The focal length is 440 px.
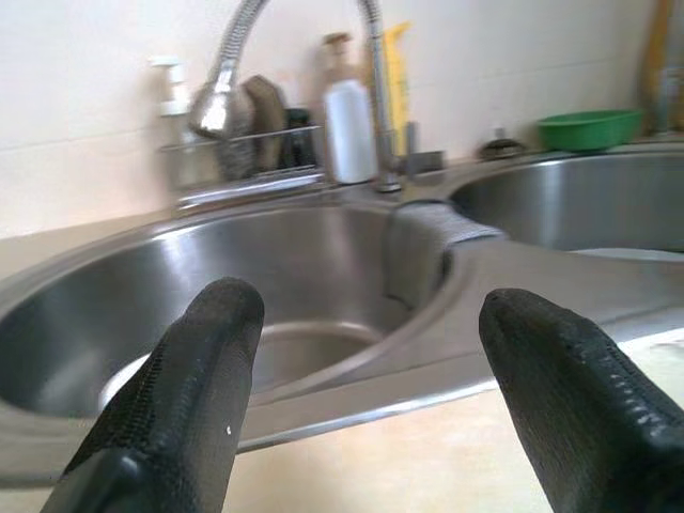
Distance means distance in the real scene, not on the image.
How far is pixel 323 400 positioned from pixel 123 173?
0.518 metres

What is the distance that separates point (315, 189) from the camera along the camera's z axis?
576 mm

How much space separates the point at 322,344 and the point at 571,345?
47.3 centimetres

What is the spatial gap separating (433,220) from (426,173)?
0.709 ft

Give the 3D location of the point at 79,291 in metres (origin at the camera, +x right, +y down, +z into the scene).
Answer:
(-0.258, 0.035, 0.421)

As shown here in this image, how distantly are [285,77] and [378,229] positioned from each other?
0.264 metres

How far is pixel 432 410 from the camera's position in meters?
0.168

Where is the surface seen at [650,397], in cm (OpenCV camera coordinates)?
(4.3, 2.0, 6.1)

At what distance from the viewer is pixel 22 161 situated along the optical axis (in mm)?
549

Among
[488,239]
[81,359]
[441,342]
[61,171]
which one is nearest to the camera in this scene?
[441,342]

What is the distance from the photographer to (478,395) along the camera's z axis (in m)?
0.173

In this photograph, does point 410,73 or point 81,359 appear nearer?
point 81,359

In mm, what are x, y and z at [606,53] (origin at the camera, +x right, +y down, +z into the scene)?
(433, -332, 715)

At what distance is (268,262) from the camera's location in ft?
1.777

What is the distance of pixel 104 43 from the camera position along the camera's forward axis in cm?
52.7

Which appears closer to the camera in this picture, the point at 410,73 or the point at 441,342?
the point at 441,342

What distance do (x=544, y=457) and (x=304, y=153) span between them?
0.524 metres

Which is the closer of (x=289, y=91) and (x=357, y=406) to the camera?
(x=357, y=406)

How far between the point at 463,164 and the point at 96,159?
503mm

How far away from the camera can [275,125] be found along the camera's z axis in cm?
53.0

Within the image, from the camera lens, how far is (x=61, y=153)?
55.4 cm

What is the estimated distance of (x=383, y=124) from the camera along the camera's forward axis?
0.519 metres

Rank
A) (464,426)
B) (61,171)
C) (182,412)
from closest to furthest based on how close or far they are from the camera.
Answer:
(182,412), (464,426), (61,171)
